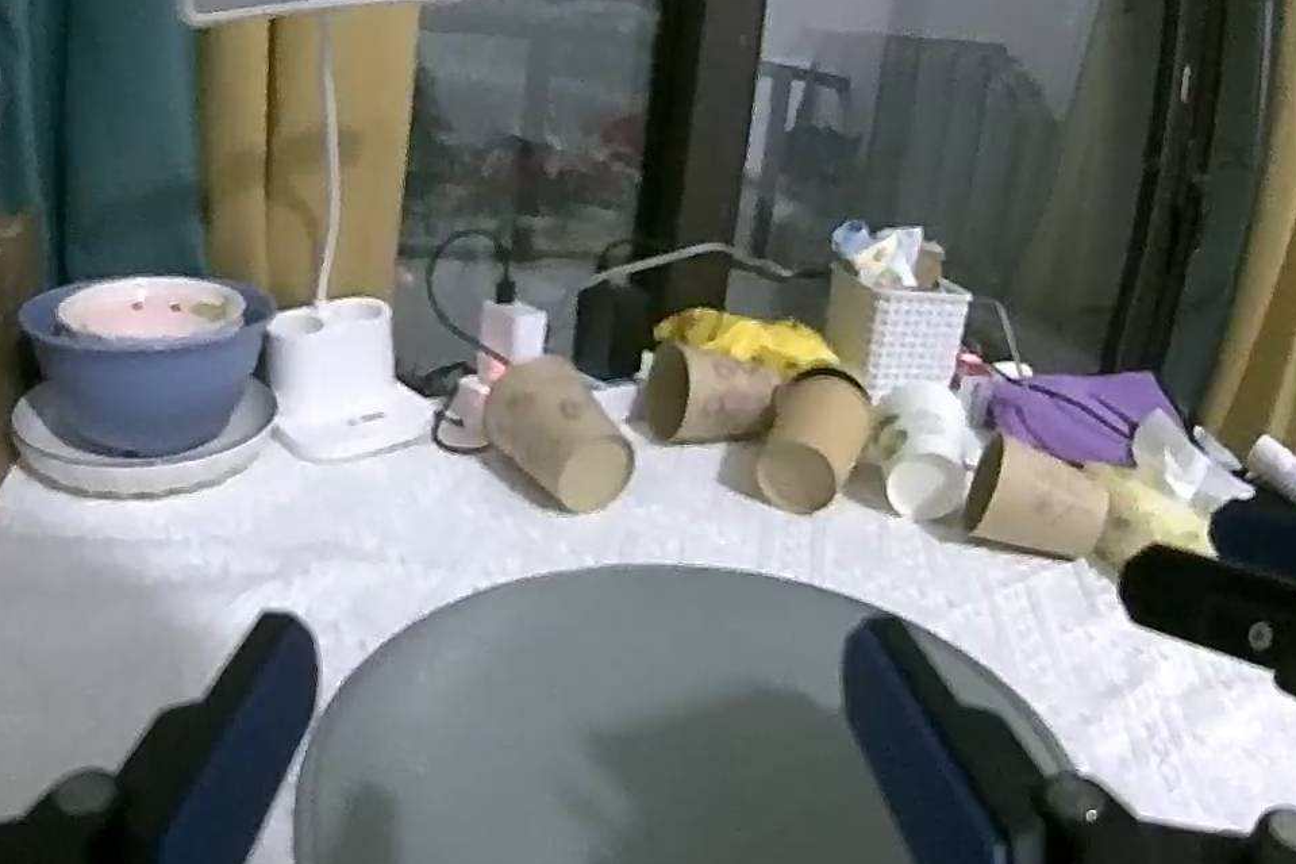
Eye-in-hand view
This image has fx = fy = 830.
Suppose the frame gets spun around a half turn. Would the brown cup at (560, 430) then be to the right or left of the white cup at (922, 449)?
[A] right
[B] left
A
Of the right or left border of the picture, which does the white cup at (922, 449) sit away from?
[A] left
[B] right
A
